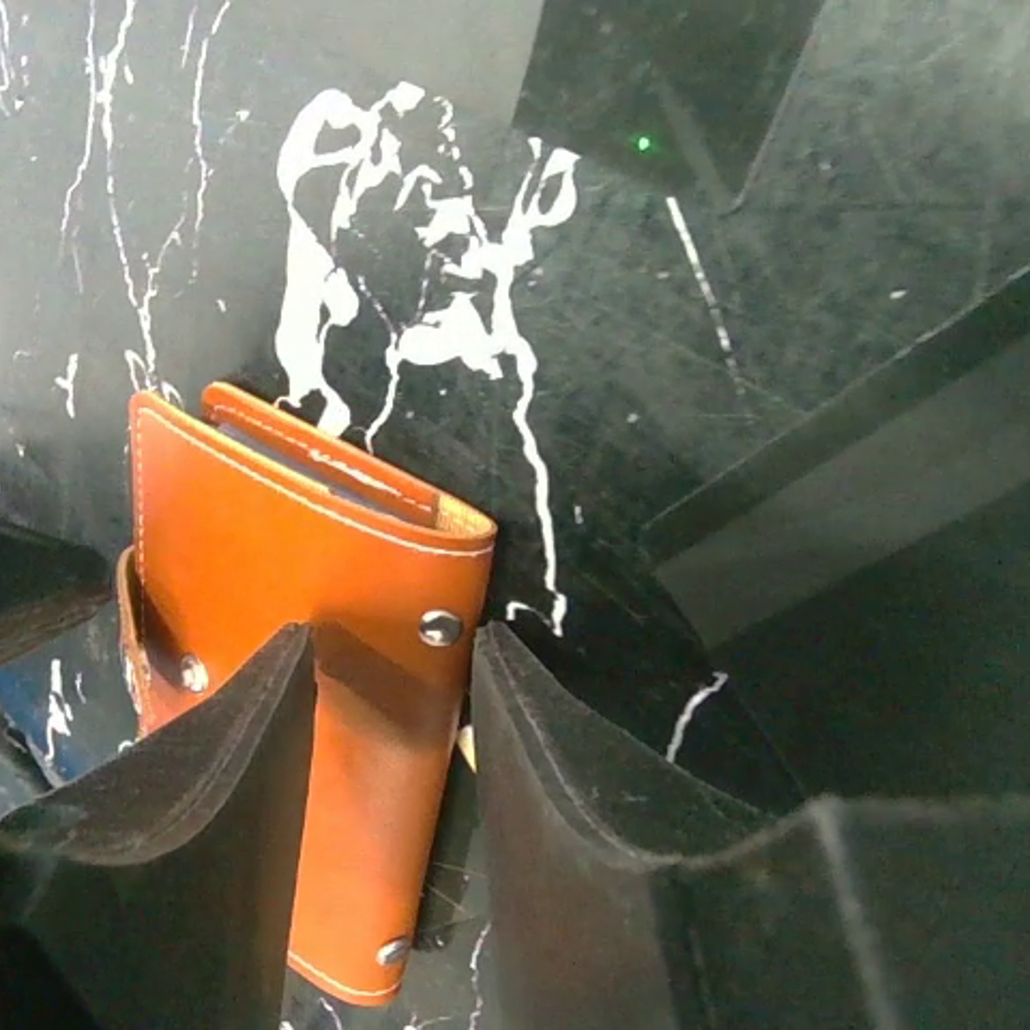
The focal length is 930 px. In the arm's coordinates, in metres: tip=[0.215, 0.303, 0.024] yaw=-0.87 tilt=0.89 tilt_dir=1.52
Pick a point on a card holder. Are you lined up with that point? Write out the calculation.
Card holder: at (290, 531)
Going straight down, the gripper lands at: (391, 643)
Offset right in the image ≈ -0.018 m
Offset up in the image ≈ 0.016 m
Image right, in the arm's axes = (cos(yaw), sin(yaw)) = (cos(-0.87), sin(-0.87)) = (0.645, -0.764)
Image up, in the arm's axes = (-sin(yaw), cos(yaw)) = (0.764, 0.645)
Move = offset right × image right + offset up × image up = -0.018 × (0.645, -0.764) + 0.016 × (0.764, 0.645) = (0.001, 0.024) m
New position = tip + move = (0.215, 0.303) + (0.001, 0.024) = (0.216, 0.327) m
Length of the move = √(0.001² + 0.024²) = 0.024 m
Lined up (within 0.02 m)? 0.024 ≥ 0.02, so no
